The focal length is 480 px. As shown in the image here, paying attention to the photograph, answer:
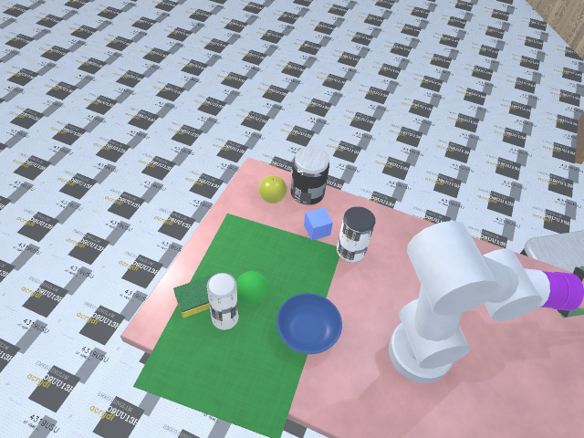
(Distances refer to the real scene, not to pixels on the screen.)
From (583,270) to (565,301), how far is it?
72mm

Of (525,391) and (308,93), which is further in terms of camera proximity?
(308,93)

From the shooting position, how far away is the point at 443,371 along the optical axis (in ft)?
2.933

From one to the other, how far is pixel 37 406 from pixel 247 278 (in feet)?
3.792

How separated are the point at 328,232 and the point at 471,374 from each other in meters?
0.413

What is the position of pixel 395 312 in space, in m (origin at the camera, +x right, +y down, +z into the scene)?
(0.215, 0.194, 1.002)

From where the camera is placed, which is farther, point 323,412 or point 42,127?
point 42,127

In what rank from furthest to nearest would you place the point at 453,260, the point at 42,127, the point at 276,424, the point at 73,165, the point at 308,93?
the point at 308,93 > the point at 42,127 > the point at 73,165 > the point at 276,424 > the point at 453,260

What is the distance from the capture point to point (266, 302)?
99.7cm

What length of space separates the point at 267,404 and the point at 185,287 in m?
0.279

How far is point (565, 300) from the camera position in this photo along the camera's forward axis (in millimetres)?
892

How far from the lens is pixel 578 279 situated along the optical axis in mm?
901

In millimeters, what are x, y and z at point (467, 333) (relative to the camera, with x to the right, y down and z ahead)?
(357, 233, 983)

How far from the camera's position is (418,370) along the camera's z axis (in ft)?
2.927

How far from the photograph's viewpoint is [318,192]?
1.134m

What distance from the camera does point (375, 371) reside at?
0.921m

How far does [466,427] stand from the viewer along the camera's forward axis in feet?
2.846
